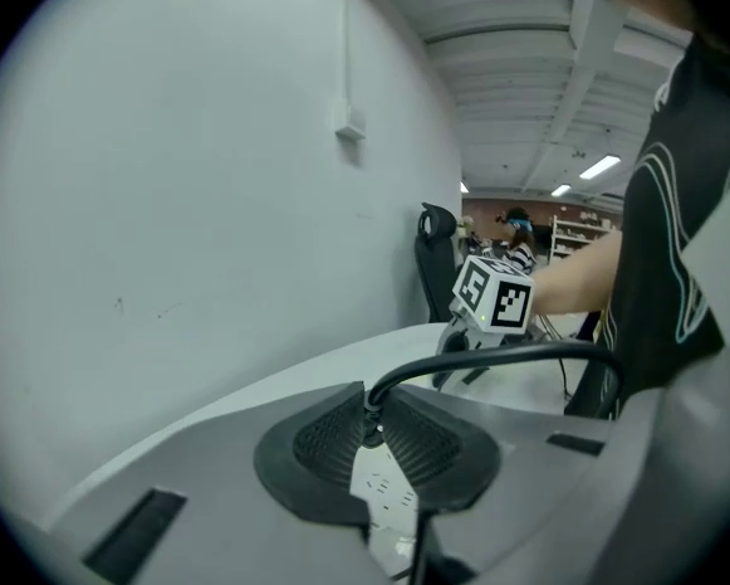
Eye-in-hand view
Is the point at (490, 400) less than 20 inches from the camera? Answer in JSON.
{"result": true}
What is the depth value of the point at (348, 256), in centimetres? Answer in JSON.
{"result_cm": 53.7}
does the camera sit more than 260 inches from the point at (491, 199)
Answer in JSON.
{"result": false}
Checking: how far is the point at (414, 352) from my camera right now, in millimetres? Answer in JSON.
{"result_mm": 439}
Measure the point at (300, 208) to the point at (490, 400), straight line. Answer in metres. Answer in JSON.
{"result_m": 0.544}
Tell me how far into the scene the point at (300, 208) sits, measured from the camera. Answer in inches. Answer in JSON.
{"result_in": 15.2}
